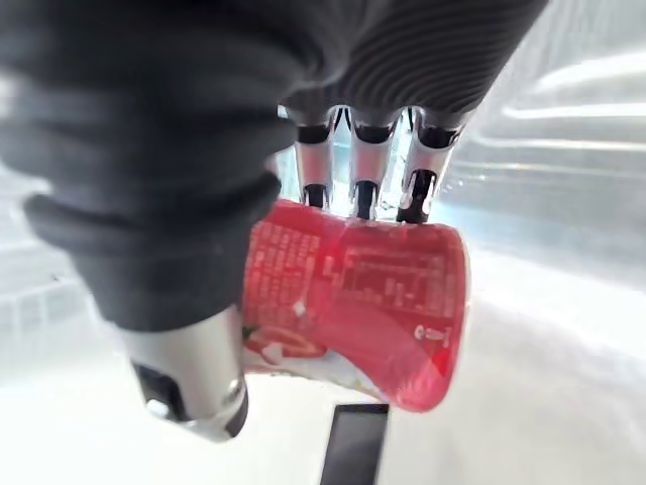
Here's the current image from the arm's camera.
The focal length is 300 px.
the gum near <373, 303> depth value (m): 0.093
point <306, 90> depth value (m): 0.084
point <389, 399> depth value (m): 0.097
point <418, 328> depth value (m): 0.091
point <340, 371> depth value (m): 0.095
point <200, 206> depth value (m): 0.053
